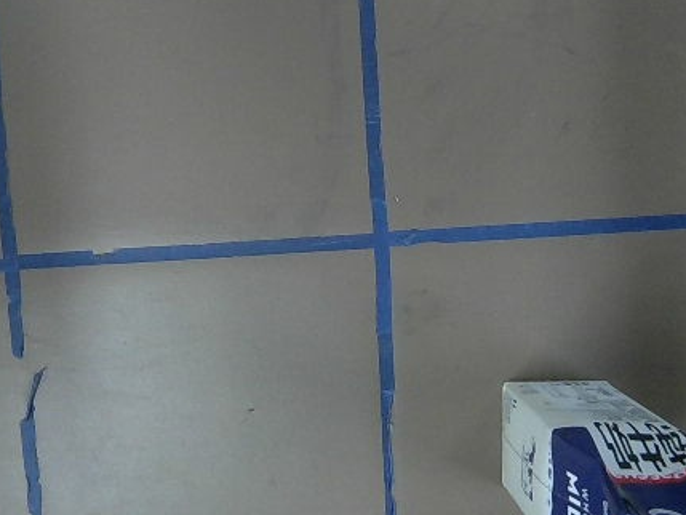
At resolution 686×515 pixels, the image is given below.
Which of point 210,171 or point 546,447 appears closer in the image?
point 546,447

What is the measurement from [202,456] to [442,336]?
0.182m

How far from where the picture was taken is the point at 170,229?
491 mm

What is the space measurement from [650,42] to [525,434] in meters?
0.263

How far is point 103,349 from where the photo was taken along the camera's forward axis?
0.496 meters

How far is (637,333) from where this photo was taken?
19.58 inches

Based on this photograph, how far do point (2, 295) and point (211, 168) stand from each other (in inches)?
6.41

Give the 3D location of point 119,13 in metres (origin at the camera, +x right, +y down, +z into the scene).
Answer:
(-0.143, -0.155, 0.481)

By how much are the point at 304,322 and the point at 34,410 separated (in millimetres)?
192

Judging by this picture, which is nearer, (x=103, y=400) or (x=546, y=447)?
(x=546, y=447)

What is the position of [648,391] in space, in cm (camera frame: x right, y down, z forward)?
(20.7, 9.1, 50.0)

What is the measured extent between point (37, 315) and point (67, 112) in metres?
0.135

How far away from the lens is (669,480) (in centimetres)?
35.2

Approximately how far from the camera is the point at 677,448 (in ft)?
1.232

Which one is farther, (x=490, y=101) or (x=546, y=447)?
(x=490, y=101)

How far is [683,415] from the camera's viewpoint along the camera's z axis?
501 millimetres

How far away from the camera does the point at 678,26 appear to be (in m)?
0.482

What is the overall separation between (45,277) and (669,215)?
0.414 m

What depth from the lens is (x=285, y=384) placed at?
1.634ft

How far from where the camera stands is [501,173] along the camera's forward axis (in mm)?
489

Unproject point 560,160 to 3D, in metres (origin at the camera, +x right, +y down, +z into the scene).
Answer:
(0.142, -0.063, 0.488)
